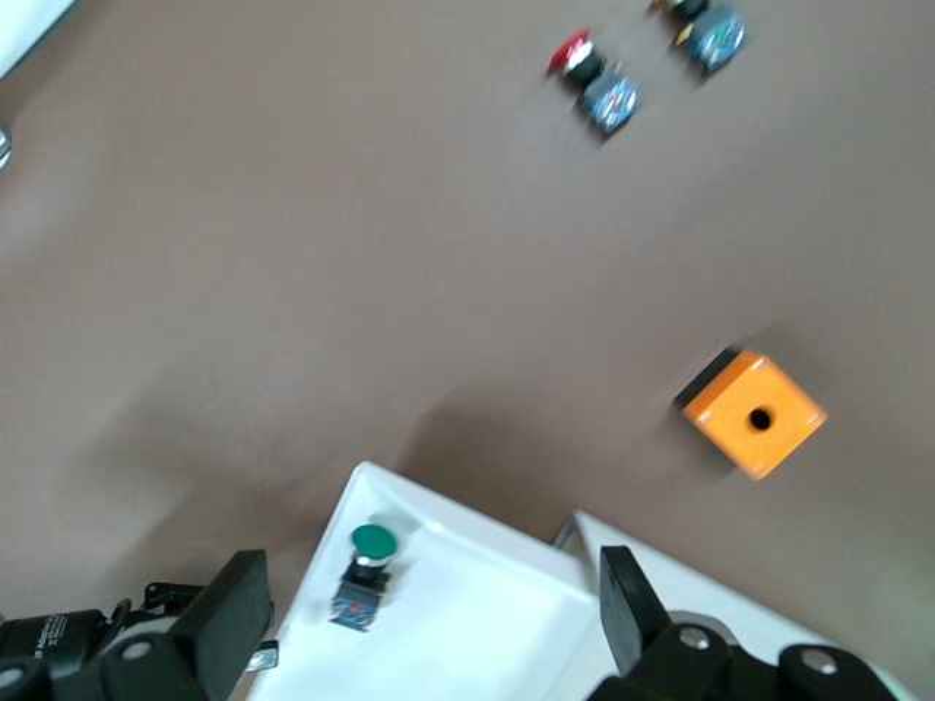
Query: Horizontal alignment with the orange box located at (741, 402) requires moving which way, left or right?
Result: right
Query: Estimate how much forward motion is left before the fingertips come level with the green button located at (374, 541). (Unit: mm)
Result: 275
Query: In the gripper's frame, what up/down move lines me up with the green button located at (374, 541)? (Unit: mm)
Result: down 123
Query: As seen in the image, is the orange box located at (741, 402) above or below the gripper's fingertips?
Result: Above
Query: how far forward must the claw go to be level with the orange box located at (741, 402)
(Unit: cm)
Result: 29.0
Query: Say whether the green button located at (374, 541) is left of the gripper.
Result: Yes
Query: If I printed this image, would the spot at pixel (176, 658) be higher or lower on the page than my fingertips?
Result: Lower
